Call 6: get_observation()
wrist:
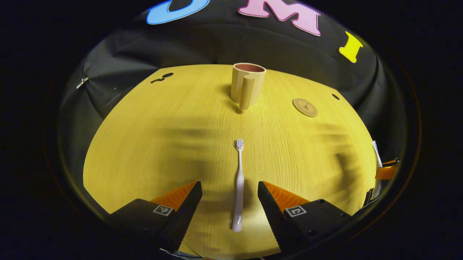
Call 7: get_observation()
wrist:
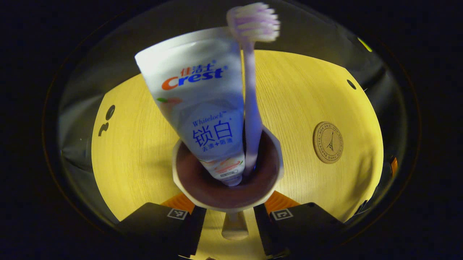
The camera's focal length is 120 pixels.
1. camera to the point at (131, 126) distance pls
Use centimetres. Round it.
17cm from the camera.
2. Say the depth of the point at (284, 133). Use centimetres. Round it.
About 16cm.
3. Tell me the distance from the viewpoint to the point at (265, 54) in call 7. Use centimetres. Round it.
Its depth is about 22cm.
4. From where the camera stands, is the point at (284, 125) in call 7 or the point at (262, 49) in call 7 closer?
Should be the point at (284, 125) in call 7.
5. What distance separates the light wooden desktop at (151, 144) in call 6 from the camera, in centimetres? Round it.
The depth is 19cm.
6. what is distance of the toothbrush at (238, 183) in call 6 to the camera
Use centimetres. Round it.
Its depth is about 15cm.
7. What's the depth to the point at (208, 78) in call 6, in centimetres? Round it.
The depth is 37cm.
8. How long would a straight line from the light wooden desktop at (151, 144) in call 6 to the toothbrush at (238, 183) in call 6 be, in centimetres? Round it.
About 18cm.
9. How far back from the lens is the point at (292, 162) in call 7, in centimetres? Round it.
Estimated at 15cm.
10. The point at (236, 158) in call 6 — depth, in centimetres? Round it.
Maybe 19cm.
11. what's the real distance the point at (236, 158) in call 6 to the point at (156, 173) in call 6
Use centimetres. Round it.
About 14cm.
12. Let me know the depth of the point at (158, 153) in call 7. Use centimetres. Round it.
About 16cm from the camera.
